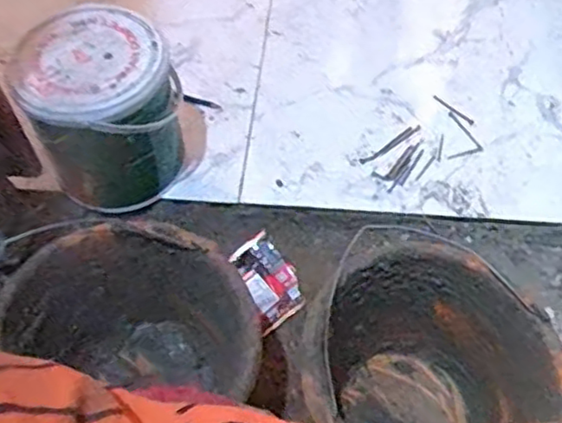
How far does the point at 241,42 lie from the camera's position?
3.485 ft

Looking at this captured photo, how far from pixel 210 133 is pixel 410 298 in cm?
38.1

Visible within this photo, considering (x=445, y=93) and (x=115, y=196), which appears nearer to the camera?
(x=115, y=196)

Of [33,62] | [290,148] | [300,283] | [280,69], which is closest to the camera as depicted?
[33,62]

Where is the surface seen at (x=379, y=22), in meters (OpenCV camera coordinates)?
(0.164, -0.315, 1.082)

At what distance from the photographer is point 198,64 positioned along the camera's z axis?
40.40 inches

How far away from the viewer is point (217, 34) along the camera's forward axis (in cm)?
107.5

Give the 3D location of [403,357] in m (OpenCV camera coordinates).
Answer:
(0.144, 0.172, 0.769)

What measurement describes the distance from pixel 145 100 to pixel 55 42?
0.442ft

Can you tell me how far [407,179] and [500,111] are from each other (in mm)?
191

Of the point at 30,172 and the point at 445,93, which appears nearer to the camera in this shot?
the point at 30,172

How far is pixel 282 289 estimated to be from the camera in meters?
0.814

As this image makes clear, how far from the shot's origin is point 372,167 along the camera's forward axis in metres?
0.896

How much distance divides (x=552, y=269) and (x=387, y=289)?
27.8 cm

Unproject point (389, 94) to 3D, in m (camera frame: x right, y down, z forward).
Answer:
(0.161, -0.173, 0.966)

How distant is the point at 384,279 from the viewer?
67.5cm

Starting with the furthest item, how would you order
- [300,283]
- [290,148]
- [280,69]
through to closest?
[280,69] > [290,148] > [300,283]

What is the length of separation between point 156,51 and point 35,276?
277 millimetres

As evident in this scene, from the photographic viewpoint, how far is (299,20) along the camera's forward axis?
1082mm

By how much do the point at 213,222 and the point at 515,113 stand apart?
47.1 cm

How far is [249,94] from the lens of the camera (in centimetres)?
98.3

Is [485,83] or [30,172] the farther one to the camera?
[485,83]

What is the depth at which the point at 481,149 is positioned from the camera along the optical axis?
914mm
